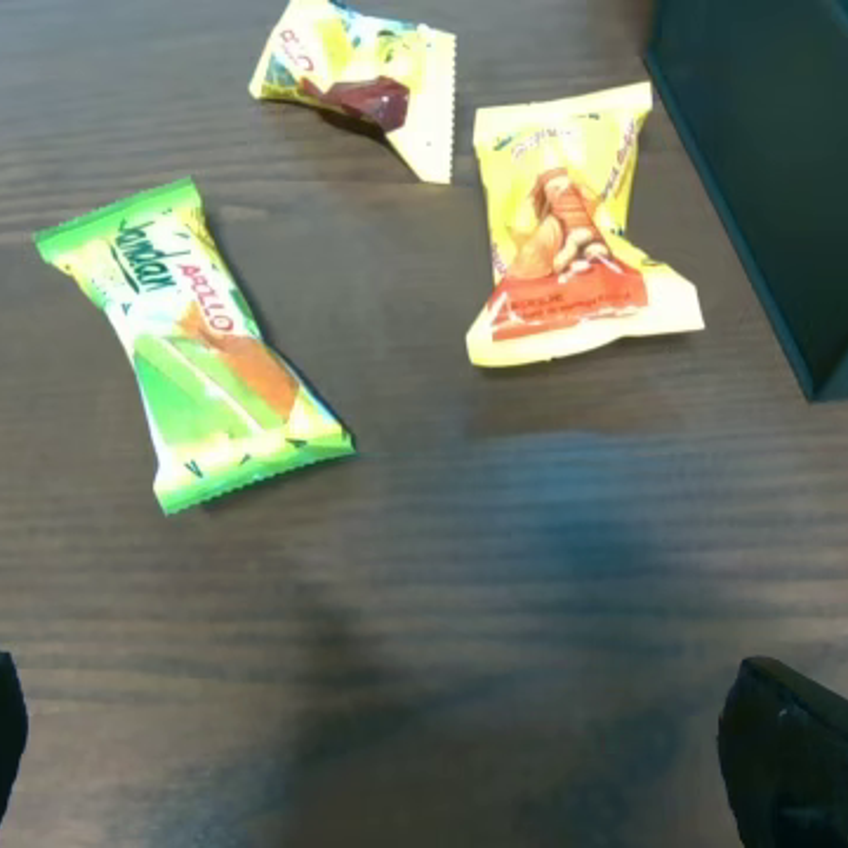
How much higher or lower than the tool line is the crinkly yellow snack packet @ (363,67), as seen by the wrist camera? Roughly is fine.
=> up: 67 millimetres
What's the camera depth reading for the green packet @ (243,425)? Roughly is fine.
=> approx. 212 millimetres
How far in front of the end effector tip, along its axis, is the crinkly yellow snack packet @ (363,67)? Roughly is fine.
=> approx. 249 millimetres
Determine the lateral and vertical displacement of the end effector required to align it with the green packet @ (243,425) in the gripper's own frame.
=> left: 33 millimetres; down: 21 millimetres
